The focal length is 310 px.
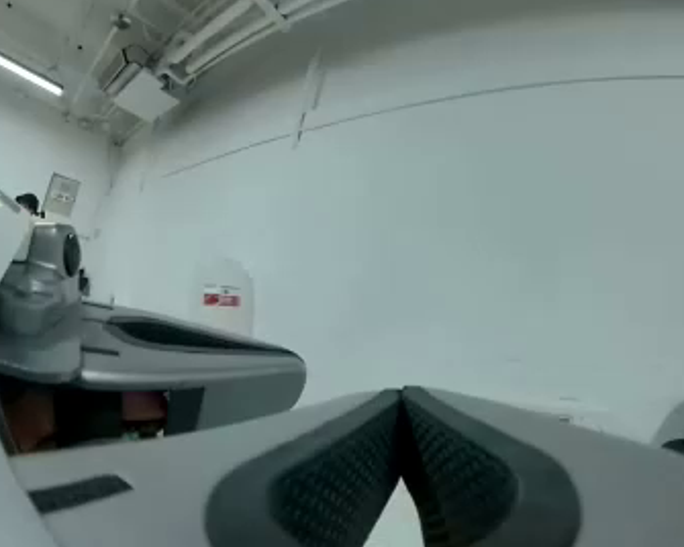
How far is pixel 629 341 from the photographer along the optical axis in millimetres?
679

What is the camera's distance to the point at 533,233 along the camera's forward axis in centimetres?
92.8

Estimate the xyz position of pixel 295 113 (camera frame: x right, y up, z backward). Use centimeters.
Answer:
(-35.5, 109.3, -197.6)

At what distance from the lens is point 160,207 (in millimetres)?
3084

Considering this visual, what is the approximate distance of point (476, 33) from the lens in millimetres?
1223

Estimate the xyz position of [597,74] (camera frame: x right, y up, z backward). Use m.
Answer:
(1.018, 0.807, -0.825)

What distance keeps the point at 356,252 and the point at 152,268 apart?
2352 millimetres

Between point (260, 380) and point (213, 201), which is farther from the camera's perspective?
point (213, 201)

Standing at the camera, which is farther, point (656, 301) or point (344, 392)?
point (344, 392)

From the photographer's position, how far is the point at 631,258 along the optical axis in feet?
2.324

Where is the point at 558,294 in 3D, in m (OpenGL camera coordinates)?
(0.690, -0.086, -0.844)

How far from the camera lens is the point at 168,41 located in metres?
2.338

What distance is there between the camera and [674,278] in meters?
0.611

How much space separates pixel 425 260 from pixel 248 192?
4.661 ft

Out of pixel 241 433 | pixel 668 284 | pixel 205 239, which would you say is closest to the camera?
pixel 241 433

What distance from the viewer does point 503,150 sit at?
104.7cm

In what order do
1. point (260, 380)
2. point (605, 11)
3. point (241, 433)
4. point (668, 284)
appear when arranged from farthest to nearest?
point (605, 11) → point (668, 284) → point (260, 380) → point (241, 433)

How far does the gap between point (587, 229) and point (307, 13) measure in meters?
2.038

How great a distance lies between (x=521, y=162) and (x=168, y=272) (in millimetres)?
2705

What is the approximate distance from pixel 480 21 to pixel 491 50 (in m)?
0.270

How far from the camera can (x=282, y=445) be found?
2.87 inches

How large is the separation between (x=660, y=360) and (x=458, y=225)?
838 millimetres
